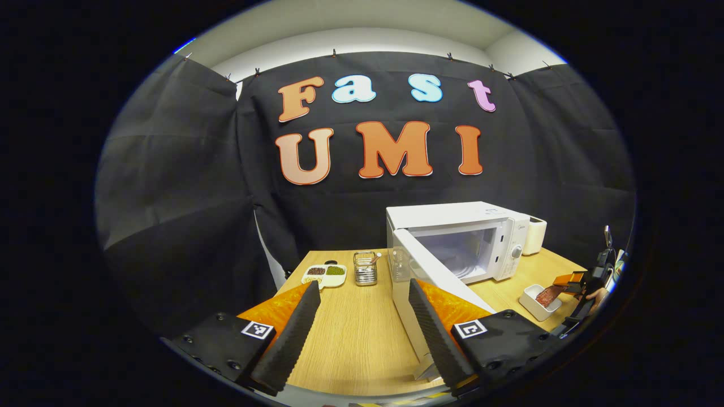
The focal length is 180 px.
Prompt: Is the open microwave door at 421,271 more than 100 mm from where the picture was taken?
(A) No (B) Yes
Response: B

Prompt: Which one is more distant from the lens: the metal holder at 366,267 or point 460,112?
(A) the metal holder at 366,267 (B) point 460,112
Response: B

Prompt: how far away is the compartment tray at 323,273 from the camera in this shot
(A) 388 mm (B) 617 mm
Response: B

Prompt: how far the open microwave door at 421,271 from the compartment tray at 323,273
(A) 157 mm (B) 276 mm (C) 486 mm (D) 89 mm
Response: C

